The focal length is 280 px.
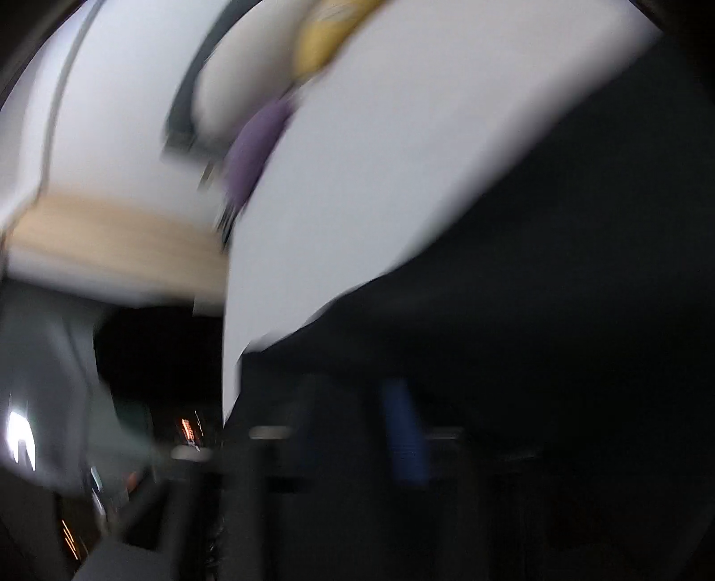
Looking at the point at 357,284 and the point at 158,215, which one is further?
the point at 158,215

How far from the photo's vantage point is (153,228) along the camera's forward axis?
1661mm

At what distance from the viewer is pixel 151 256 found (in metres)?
1.51

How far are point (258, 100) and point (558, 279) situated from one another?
4.355 feet

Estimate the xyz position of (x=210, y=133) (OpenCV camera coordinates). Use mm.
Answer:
(-724, -871, 1006)

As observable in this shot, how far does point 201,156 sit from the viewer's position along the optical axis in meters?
1.50

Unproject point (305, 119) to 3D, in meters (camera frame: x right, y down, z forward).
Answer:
(-0.117, -0.425, 0.498)

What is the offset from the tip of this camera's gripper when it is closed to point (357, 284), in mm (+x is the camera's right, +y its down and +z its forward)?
(-1, -56, 74)

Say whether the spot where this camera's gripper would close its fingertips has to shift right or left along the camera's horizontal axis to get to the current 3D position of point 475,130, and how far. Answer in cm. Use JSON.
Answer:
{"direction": "right", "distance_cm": 7.0}

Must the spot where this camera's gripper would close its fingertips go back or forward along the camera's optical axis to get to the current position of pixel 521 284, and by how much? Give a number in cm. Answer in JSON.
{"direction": "back", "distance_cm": 3.8}

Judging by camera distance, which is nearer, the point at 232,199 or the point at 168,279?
the point at 232,199

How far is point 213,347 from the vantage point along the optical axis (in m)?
1.17

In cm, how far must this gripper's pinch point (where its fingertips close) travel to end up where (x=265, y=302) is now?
31.1

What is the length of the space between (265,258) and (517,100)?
1.424 ft

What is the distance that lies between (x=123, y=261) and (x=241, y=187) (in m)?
1.28

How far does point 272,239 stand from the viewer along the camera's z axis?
1.453ft

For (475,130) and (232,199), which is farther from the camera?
(232,199)

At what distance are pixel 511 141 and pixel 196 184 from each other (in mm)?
2303

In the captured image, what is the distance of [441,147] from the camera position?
15.3cm

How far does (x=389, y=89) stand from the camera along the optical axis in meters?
0.23

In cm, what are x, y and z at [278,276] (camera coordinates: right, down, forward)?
(-11.2, -4.8, 37.4)

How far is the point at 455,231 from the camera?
0.436ft

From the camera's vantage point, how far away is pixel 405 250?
164 millimetres

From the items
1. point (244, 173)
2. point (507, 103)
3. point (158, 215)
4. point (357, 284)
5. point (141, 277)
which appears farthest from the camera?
point (158, 215)

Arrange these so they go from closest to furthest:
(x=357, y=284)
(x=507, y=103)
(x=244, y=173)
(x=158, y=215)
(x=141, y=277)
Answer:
1. (x=507, y=103)
2. (x=357, y=284)
3. (x=244, y=173)
4. (x=141, y=277)
5. (x=158, y=215)

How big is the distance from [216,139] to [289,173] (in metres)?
1.00

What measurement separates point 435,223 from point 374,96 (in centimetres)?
23.2
